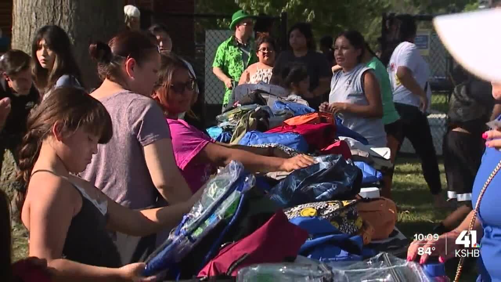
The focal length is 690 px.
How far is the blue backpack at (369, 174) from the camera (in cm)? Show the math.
Edges: (353, 161), (378, 183)
Physical size ≈ 19.4 cm
Apparent size = √((378 - 353)² + (183 - 161)²) = 33 px
Depth = focal length · physical size / apparent size = 690 · 19.4 / 33 = 405.6 cm
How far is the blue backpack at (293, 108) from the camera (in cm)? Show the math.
Edges: (273, 103), (314, 112)
Physical size ≈ 30.8 cm
Apparent size = √((314 - 273)² + (112 - 103)²) = 42 px
Depth = focal length · physical size / apparent size = 690 · 30.8 / 42 = 506.0 cm
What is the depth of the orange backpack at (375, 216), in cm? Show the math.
Edges: (377, 198), (377, 239)
Physical size ≈ 19.9 cm
Apparent size = 239 - 198 = 41 px
Depth = focal length · physical size / apparent size = 690 · 19.9 / 41 = 334.9 cm
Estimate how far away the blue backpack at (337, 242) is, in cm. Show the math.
Edges: (299, 252), (376, 252)
Physical size ≈ 32.0 cm
Apparent size = 376 - 299 = 77 px
Depth = focal length · physical size / apparent size = 690 · 32.0 / 77 = 286.8 cm
